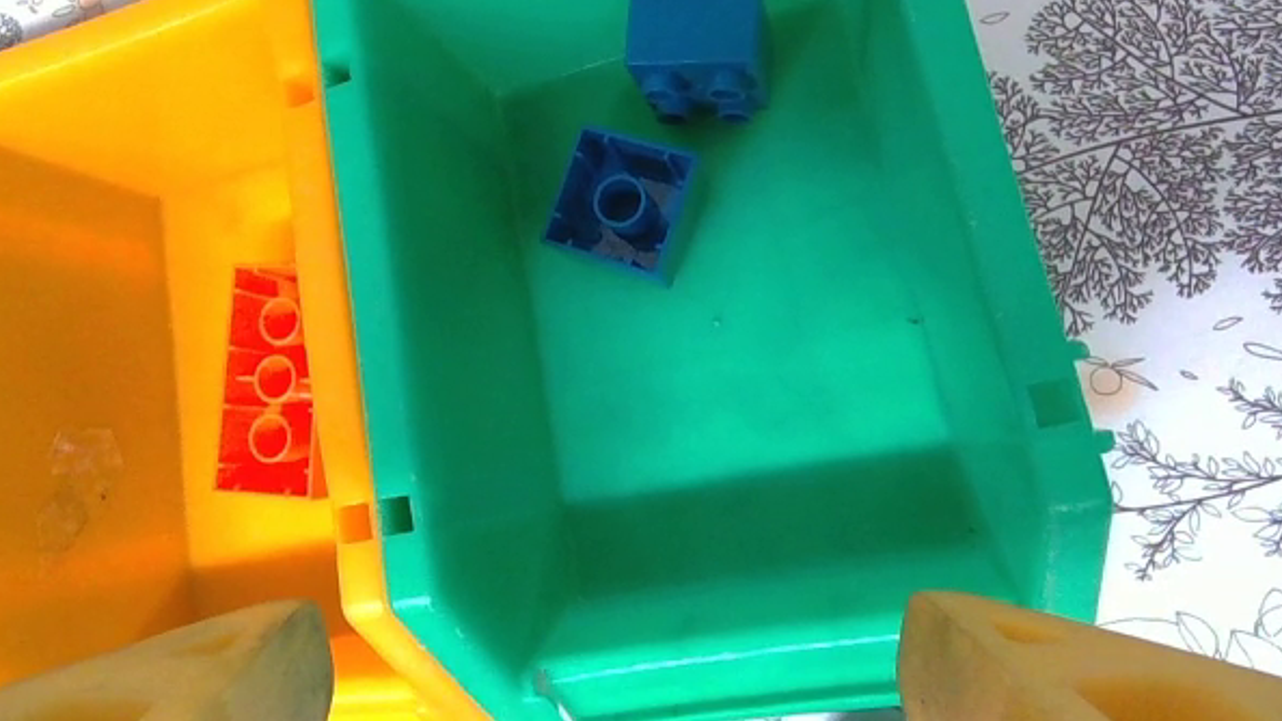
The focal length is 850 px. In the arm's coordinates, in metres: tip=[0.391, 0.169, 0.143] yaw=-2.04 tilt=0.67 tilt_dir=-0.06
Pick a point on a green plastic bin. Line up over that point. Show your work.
Green plastic bin: at (1030, 445)
Where the gripper would land: (757, 534)
Gap right in the image ≈ 0.052 m
Gap up in the image ≈ 0.021 m
Image right, in the arm's axes = (cos(yaw), sin(yaw)) = (cos(-2.04), sin(-2.04)) = (-0.452, -0.892)
Image up, in the arm's axes = (-sin(yaw), cos(yaw)) = (0.892, -0.452)
Move = gap right * image right + gap up * image up = 0.052 * (-0.452, -0.892) + 0.021 * (0.892, -0.452) = (-0.005, -0.056) m
New position = tip + move = (0.391, 0.169) + (-0.005, -0.056) = (0.386, 0.113) m
Distance to move = sqrt((-0.005)^2 + (-0.056)^2) = 0.056 m
Lined up before moving (within 0.02 m)? 0.056 >= 0.02, so no
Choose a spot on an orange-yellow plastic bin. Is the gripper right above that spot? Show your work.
Orange-yellow plastic bin: at (102, 229)
Where the gripper would land: (757, 534)
Gap right in the image ≈ -0.183 m
Gap up in the image ≈ 0.088 m
Image right, in the arm's axes = (cos(yaw), sin(yaw)) = (cos(-2.04), sin(-2.04)) = (-0.452, -0.892)
Image up, in the arm's axes = (-sin(yaw), cos(yaw)) = (0.892, -0.452)
Move = gap right * image right + gap up * image up = -0.183 * (-0.452, -0.892) + 0.088 * (0.892, -0.452) = (0.161, 0.123) m
New position = tip + move = (0.391, 0.169) + (0.161, 0.123) = (0.552, 0.292) m
Distance to move = sqrt(0.161^2 + 0.123^2) = 0.203 m
Lined up (within 0.02 m)? 0.203 >= 0.02, so no
